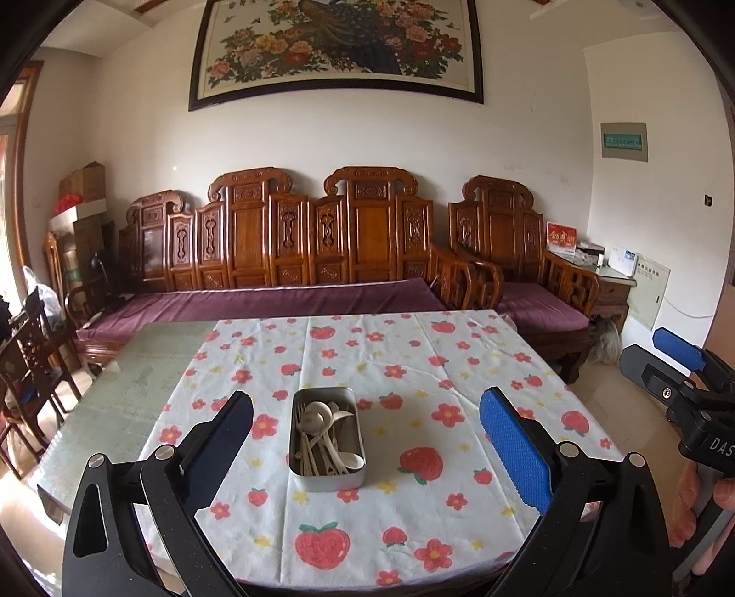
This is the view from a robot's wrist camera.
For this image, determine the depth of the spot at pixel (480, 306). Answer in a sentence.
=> The camera is separated from the spot at pixel (480, 306) by 120.8 cm.
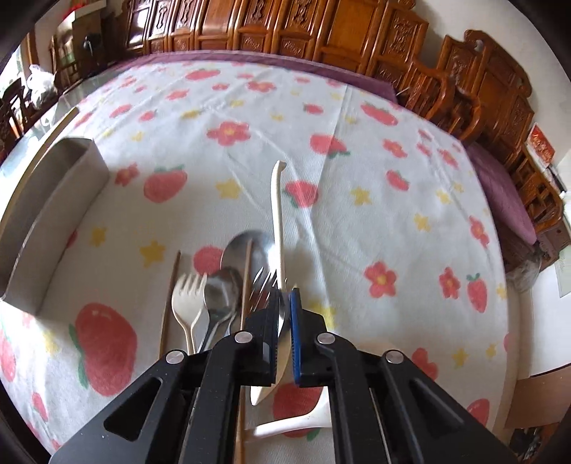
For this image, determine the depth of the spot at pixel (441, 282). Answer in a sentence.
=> The camera is separated from the spot at pixel (441, 282) by 18.5 cm.
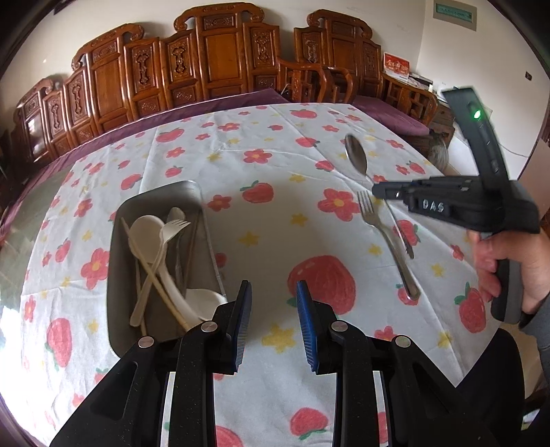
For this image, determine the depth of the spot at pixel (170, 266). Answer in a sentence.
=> The camera is separated from the spot at pixel (170, 266) by 23.7 cm.
